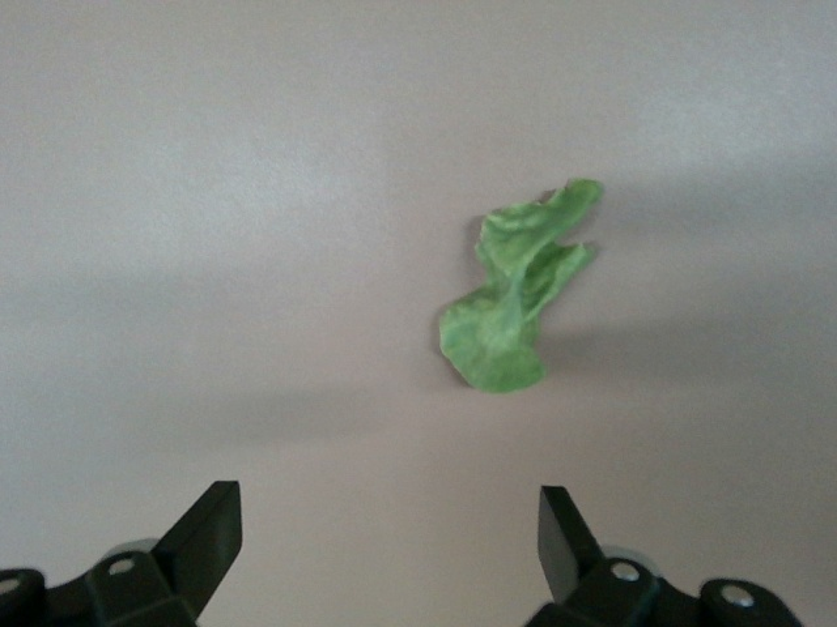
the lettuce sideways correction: 0.060 meters right
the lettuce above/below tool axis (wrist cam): 0.069 meters up
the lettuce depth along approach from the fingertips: 0.107 meters
